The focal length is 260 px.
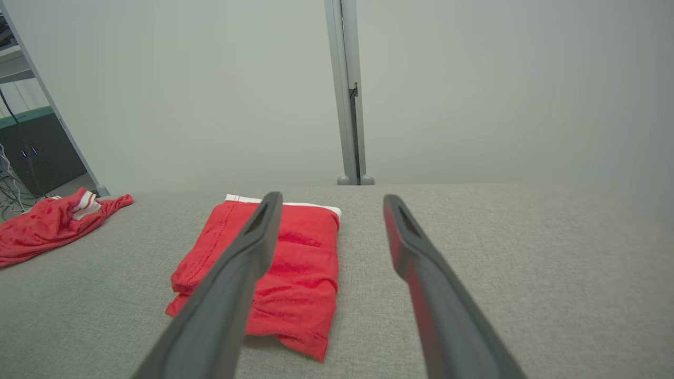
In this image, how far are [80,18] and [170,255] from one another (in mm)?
823

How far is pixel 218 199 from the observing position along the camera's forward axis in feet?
1.537

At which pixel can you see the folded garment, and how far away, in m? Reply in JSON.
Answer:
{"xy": [287, 273], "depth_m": 0.241}

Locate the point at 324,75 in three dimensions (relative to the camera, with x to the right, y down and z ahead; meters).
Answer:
(-0.030, -0.276, 0.635)

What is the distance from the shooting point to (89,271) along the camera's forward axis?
32.0 cm

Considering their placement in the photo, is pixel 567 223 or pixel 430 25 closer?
pixel 567 223

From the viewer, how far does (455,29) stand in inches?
21.30

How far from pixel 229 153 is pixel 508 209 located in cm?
72.8

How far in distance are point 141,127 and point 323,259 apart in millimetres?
859

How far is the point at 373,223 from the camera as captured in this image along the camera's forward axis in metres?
0.342

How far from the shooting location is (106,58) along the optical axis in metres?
0.712

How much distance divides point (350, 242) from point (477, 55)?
523mm

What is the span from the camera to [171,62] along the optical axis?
0.687 metres

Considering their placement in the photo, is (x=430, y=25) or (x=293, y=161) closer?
(x=430, y=25)

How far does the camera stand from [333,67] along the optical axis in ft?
2.047

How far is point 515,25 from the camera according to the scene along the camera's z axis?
51.7 centimetres

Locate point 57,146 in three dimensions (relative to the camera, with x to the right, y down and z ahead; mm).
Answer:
(-1680, -240, 1462)

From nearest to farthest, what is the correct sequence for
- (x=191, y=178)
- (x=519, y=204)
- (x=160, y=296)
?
(x=160, y=296), (x=519, y=204), (x=191, y=178)
